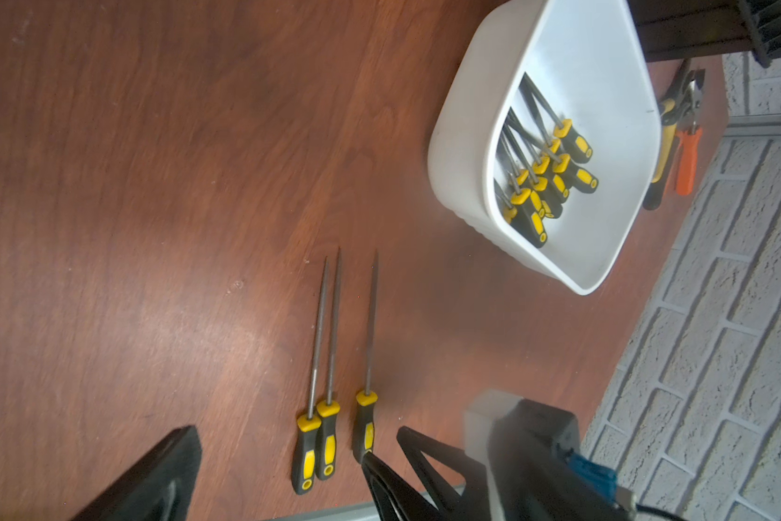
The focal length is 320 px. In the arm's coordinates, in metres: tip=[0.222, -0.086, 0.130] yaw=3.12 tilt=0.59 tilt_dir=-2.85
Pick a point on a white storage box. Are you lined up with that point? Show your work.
White storage box: pixel (561, 34)
Spot straight below the gripper: (242, 293)
Offset right in the image ≈ 0.248 m
Offset up in the image ≈ 0.157 m
Image right, in the arm's axes = (cos(yaw), sin(yaw)) = (cos(3.12), sin(3.12)) = (-1.000, 0.022)
Image up, in the arm's axes = (-sin(yaw), cos(yaw)) = (-0.022, -1.000)
Move = offset right × image right + offset up × image up = 0.248 × (-1.000, 0.022) + 0.157 × (-0.022, -1.000) = (-0.251, -0.152) m
Target = tip + move = (0.222, -0.086) + (-0.251, -0.152) = (-0.029, -0.238) m
Length of the move = √((-0.251)² + (-0.152)²) = 0.293 m
Lined up (within 0.02 m)? 0.293 ≥ 0.02, so no
